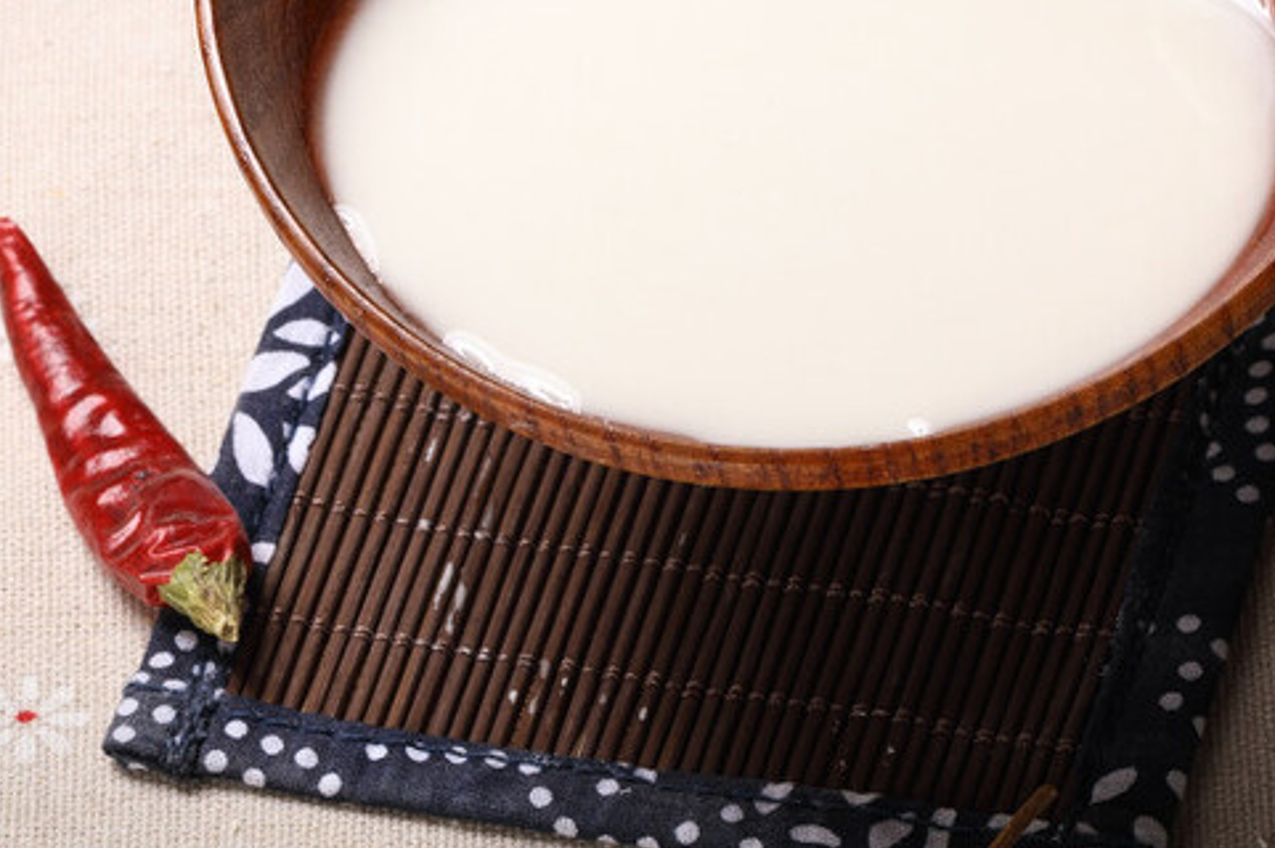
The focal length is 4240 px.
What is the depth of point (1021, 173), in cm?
41.3
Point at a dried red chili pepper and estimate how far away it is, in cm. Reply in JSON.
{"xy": [117, 451], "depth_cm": 44.1}
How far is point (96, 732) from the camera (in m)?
0.43
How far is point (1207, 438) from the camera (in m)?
0.45
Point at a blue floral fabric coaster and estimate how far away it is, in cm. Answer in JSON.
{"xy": [793, 817], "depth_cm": 42.6}
